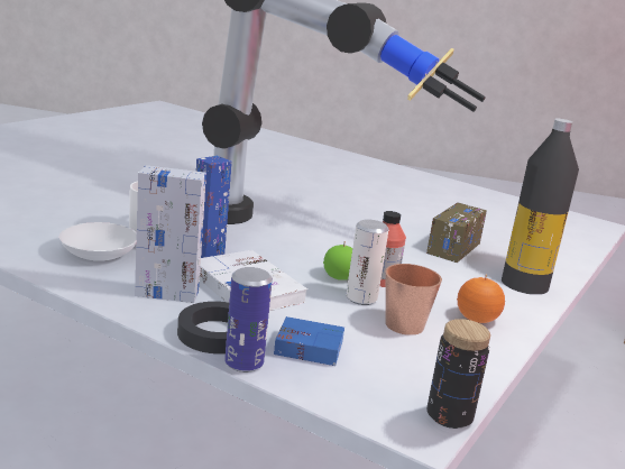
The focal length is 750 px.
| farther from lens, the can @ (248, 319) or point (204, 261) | point (204, 261) |
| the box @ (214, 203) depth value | 128 centimeters |
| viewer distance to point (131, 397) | 203 centimeters |
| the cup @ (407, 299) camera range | 112 centimeters |
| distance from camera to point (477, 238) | 152 centimeters |
